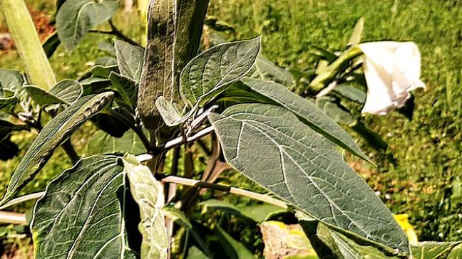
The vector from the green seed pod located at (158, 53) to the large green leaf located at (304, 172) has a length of 95 millimetres.
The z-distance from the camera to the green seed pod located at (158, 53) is 321 millimetres.
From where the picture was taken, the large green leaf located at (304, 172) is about 284 millimetres away.
